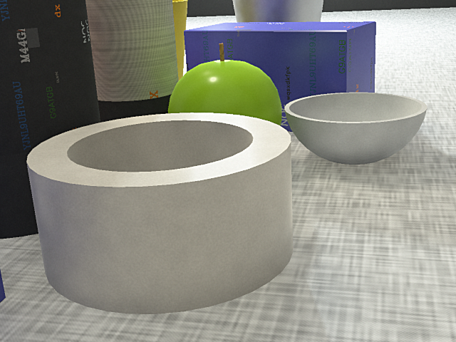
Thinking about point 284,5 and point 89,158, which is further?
point 284,5

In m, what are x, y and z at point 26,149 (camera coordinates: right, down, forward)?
(-0.091, -0.010, 0.270)

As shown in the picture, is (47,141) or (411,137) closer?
(47,141)

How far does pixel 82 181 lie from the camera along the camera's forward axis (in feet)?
0.672

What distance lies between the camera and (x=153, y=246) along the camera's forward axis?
20.3cm

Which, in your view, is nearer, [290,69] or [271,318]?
[271,318]

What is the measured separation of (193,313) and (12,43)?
0.456 feet

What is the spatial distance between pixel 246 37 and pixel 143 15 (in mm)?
96

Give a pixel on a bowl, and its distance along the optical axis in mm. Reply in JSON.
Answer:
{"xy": [355, 135], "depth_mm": 330}

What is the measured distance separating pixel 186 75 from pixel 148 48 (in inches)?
1.45

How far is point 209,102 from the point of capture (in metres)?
0.331

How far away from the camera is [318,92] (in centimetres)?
41.6

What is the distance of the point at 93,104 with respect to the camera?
299mm

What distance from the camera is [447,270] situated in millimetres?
231

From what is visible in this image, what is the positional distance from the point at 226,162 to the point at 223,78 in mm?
127

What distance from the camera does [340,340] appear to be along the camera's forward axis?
191 millimetres

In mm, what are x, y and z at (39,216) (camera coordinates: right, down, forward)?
(-71, 17, 227)

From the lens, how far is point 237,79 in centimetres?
33.5
